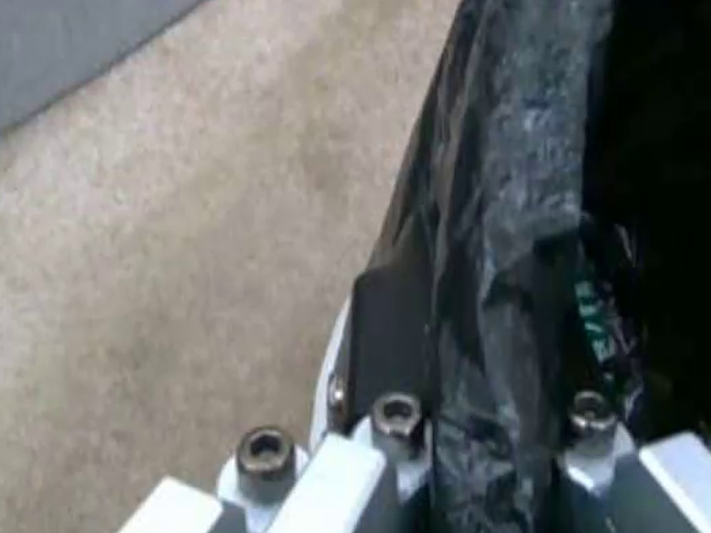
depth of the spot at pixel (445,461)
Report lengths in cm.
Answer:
about 9.2 cm
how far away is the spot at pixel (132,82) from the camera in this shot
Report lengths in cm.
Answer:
about 54.4 cm
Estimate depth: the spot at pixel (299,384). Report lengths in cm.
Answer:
about 44.8 cm
